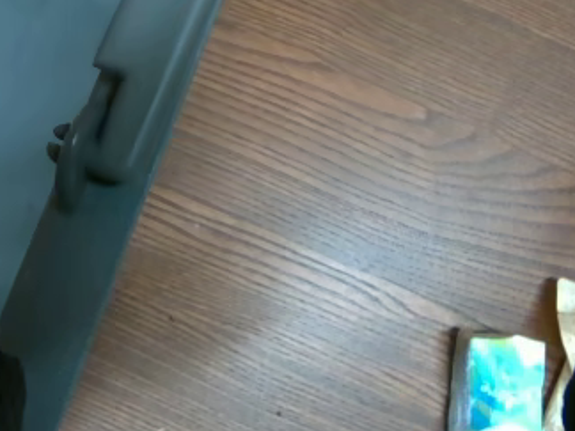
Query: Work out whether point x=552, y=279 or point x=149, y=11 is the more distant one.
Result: That's point x=552, y=279.
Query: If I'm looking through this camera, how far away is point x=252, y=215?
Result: Close to 38.2 centimeters.
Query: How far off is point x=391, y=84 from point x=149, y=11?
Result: Approximately 31.5 centimeters.
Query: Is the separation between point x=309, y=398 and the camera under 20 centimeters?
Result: nope
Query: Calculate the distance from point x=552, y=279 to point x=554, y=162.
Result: Roughly 8.3 centimeters in a straight line.
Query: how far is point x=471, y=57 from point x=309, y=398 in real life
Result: I'd say 26.1 centimeters.
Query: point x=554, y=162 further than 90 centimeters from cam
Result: nope
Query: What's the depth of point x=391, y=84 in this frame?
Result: Maybe 39.9 centimeters.
